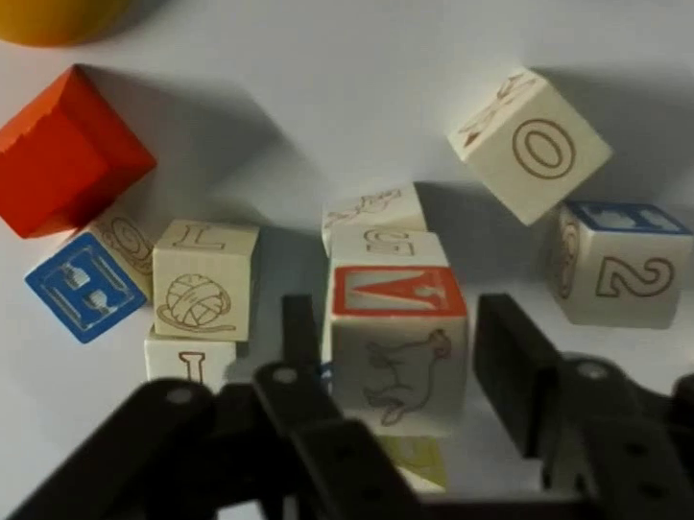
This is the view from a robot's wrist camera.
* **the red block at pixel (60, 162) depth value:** 0.197 meters
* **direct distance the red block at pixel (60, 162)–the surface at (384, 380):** 0.112 meters
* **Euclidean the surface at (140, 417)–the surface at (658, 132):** 0.189 meters
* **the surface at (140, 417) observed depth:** 0.110 meters
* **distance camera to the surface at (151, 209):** 0.238 meters
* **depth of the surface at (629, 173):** 0.236 meters
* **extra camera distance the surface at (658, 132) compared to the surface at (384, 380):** 0.069 meters
